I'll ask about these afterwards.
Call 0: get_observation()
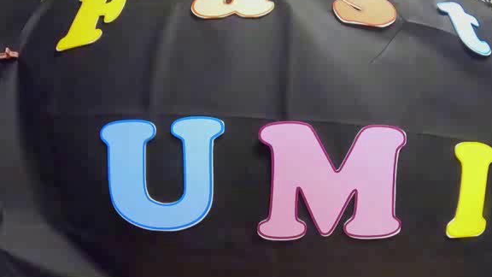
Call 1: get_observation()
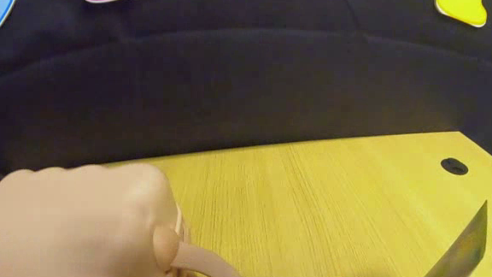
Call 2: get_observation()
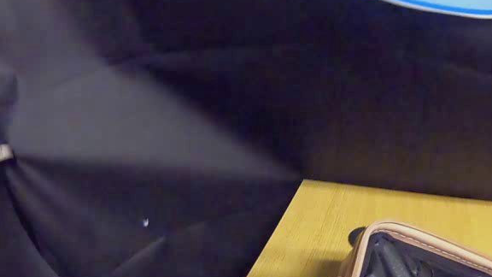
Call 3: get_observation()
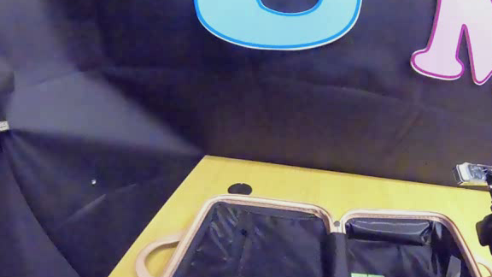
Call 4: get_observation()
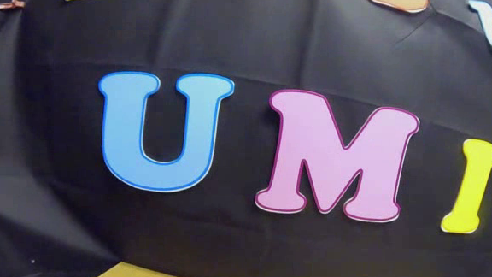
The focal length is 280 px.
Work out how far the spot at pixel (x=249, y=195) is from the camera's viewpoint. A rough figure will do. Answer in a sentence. In camera coordinates, the spot at pixel (x=249, y=195) has a depth of 61 cm.
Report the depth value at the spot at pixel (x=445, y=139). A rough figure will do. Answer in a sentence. The spot at pixel (x=445, y=139) has a depth from the camera of 56 cm.
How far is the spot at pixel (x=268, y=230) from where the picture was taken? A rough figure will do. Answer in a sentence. The camera is separated from the spot at pixel (x=268, y=230) by 61 cm.
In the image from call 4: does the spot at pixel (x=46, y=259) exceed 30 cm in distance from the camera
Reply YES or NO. YES
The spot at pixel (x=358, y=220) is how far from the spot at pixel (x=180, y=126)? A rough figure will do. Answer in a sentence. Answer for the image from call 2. A string stretched from the spot at pixel (x=180, y=126) to the spot at pixel (x=358, y=220) would measure 30 cm.
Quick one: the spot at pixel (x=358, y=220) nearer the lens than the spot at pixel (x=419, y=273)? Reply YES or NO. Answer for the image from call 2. NO
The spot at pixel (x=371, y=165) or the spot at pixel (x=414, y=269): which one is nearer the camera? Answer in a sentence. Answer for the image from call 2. Checking the spot at pixel (x=371, y=165) against the spot at pixel (x=414, y=269), the one with less depth is the spot at pixel (x=414, y=269).
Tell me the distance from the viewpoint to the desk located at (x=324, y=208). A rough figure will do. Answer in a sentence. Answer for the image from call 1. The camera sees the desk located at (x=324, y=208) at a depth of 31 cm.
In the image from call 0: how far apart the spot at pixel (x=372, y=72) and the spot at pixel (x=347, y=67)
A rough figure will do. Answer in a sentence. The spot at pixel (x=347, y=67) lies at a distance from the spot at pixel (x=372, y=72) of about 7 cm.
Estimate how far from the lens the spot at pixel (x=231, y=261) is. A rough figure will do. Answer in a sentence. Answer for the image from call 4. The spot at pixel (x=231, y=261) lies at roughly 64 cm from the camera.
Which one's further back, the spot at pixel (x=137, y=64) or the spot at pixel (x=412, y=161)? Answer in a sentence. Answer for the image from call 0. Between the spot at pixel (x=412, y=161) and the spot at pixel (x=137, y=64), the one that lies farther from the camera is the spot at pixel (x=137, y=64).
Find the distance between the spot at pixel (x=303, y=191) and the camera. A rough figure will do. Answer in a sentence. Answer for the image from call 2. The z-distance from the camera to the spot at pixel (x=303, y=191) is 40 cm.
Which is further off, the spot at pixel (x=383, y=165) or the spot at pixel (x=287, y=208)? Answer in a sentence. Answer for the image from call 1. Of the pair the spot at pixel (x=383, y=165) and the spot at pixel (x=287, y=208), the one farther out is the spot at pixel (x=383, y=165).
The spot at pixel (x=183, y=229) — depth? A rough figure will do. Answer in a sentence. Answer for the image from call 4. In camera coordinates, the spot at pixel (x=183, y=229) has a depth of 65 cm.
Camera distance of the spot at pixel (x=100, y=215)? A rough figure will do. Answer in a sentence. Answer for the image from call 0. The depth at the spot at pixel (x=100, y=215) is 69 cm.
